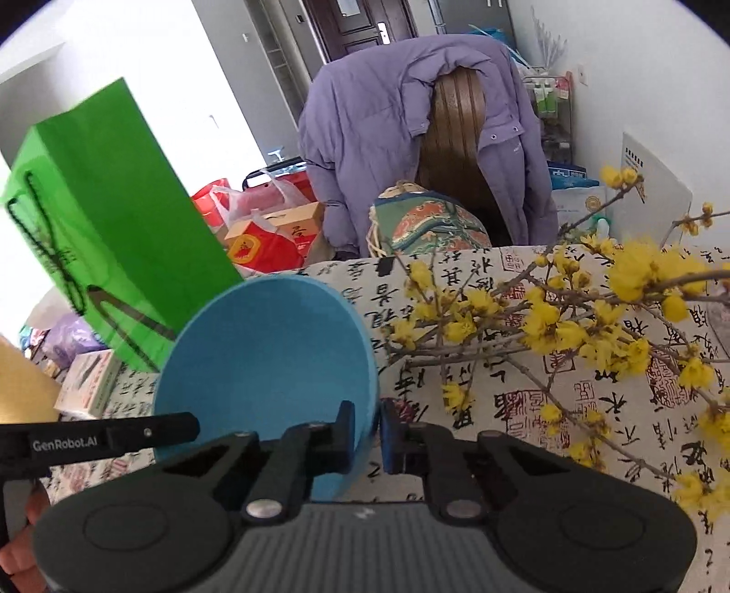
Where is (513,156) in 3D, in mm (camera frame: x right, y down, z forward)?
(324, -380, 623)

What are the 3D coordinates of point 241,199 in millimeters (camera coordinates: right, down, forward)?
(-480, -501, 1174)

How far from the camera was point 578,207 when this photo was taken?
106.8 cm

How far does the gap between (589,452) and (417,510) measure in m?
0.17

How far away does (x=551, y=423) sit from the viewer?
0.18 meters

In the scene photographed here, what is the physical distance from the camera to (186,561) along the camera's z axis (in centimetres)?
3.8

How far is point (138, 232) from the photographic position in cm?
20.5

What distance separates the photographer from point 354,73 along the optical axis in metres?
0.61

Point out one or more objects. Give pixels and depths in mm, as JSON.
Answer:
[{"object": "purple coat", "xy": [411, 137], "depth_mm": 675}]

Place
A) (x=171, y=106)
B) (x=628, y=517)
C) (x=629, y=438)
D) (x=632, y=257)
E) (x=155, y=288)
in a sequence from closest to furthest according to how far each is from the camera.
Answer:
(x=628, y=517), (x=632, y=257), (x=629, y=438), (x=155, y=288), (x=171, y=106)

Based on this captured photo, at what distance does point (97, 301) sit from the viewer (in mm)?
242

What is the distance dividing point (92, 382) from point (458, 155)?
79.1cm

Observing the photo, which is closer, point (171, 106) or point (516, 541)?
point (516, 541)

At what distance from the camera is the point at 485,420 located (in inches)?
7.86

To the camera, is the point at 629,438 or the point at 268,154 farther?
the point at 268,154

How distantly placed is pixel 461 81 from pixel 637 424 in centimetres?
70.8

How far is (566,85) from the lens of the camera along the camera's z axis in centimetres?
103.4

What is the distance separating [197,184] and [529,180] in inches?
105.15
